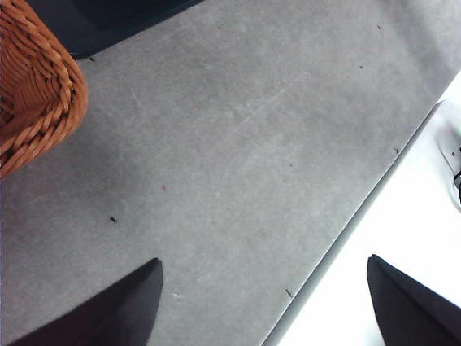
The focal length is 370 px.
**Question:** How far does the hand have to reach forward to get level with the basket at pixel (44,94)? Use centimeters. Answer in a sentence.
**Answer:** In the pointing direction, the distance still to close between the jaws and the basket at pixel (44,94) is 12 centimeters.

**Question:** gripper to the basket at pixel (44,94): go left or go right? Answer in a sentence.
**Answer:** From the hand's current position, the basket at pixel (44,94) is to the left.

